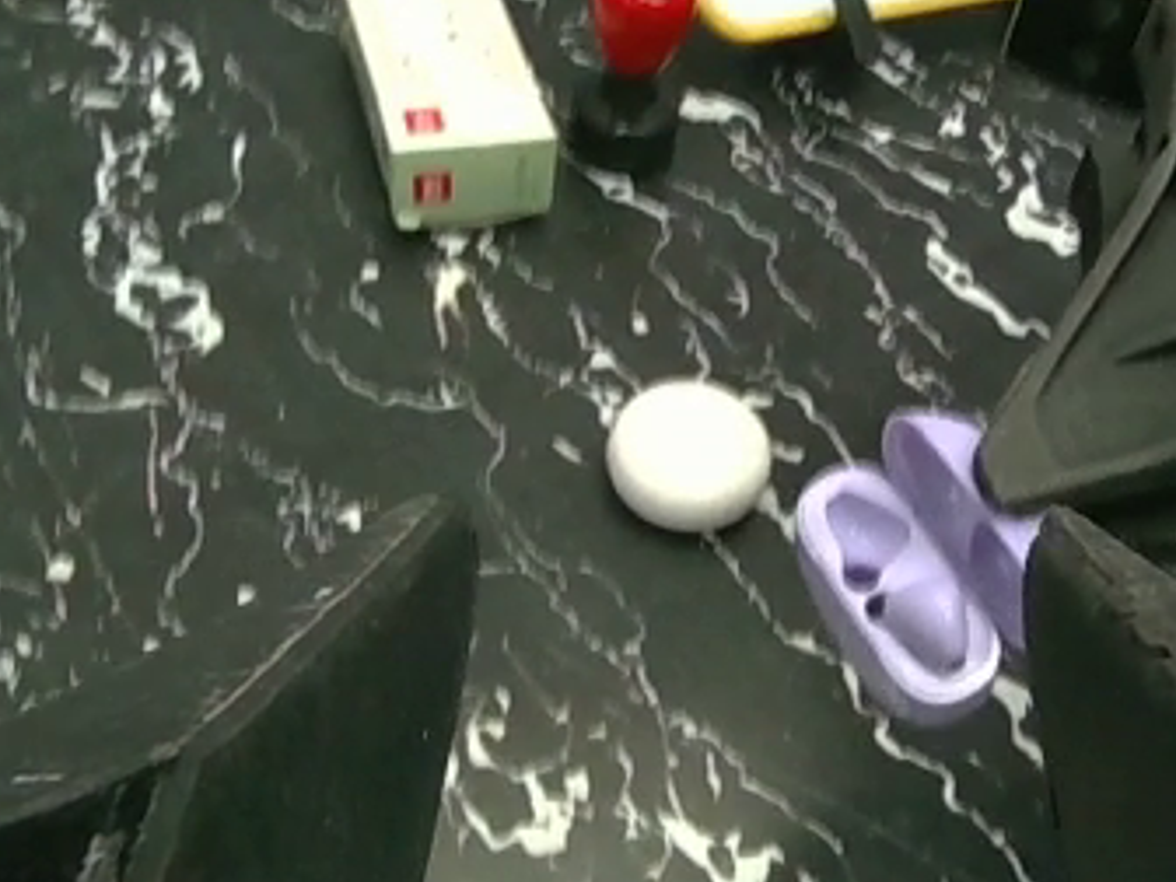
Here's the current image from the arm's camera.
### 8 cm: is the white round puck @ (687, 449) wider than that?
no

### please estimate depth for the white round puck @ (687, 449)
The depth is 0.409 m.

